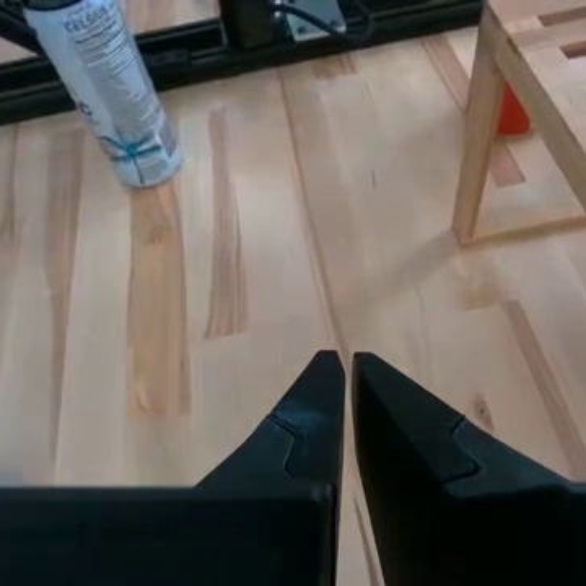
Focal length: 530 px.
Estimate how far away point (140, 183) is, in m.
0.43
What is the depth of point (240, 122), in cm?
47.2
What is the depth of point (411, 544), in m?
0.07
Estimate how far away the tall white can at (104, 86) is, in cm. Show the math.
Physical size ≈ 5.5 cm
Opposite edges: (75, 103), (143, 64)
Apparent size = √((143 − 75)² + (103 − 64)²) = 78 px
Depth = focal length × physical size ÷ apparent size = 530 × 5.5 ÷ 78 = 37.4 cm
